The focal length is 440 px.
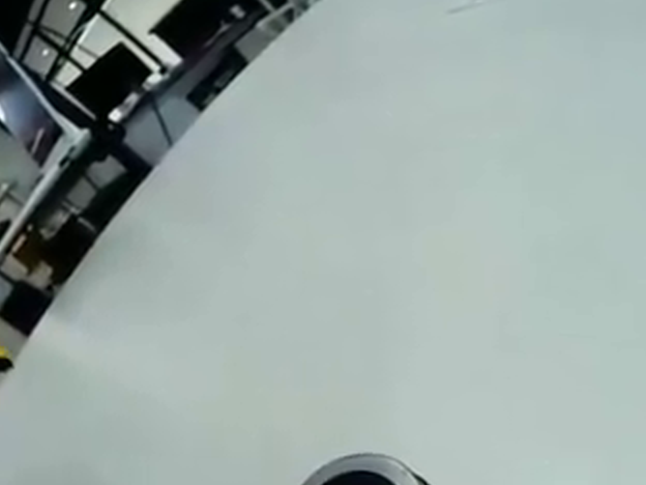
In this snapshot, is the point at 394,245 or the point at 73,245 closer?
the point at 394,245

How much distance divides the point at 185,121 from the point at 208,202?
1690mm

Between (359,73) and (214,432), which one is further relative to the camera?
(359,73)

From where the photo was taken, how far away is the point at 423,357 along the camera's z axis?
0.139 metres

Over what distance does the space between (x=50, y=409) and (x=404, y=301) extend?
0.280 metres

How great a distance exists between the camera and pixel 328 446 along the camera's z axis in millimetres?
131

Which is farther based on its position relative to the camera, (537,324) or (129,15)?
(129,15)

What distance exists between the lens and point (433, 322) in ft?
0.484

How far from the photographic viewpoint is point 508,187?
0.574ft

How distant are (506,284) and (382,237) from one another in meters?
0.068

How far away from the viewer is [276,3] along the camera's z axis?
2131 millimetres

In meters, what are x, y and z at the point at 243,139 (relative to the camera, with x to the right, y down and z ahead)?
(-0.075, -0.106, 0.437)

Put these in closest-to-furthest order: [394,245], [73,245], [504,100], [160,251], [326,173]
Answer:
[394,245] < [504,100] < [326,173] < [160,251] < [73,245]

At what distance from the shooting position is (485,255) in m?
0.156

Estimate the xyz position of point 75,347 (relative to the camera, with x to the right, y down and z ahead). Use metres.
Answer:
(-0.211, 0.085, 0.325)

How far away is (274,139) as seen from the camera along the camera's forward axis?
377 millimetres

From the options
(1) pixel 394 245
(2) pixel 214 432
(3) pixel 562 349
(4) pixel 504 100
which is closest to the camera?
(3) pixel 562 349

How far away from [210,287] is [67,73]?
454.7 centimetres

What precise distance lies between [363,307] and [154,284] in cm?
19.5

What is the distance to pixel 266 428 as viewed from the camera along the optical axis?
151 mm

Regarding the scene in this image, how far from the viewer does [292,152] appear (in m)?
0.329

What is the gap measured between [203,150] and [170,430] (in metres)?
0.390

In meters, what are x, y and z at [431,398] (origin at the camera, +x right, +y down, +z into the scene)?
(0.035, 0.045, 0.126)
